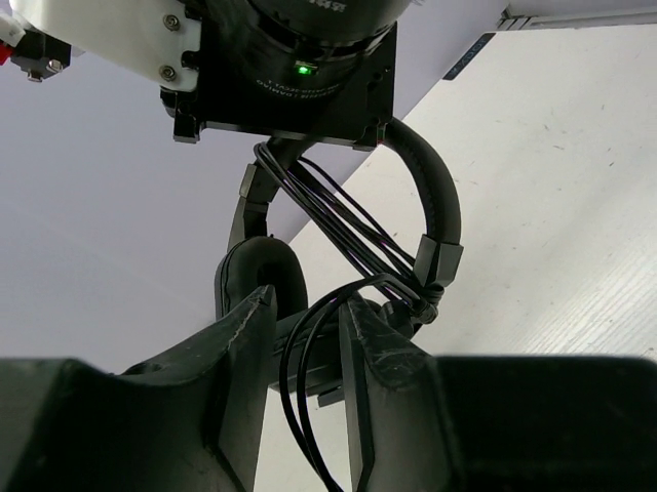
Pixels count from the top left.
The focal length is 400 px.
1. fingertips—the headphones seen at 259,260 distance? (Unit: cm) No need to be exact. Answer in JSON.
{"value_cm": 13}
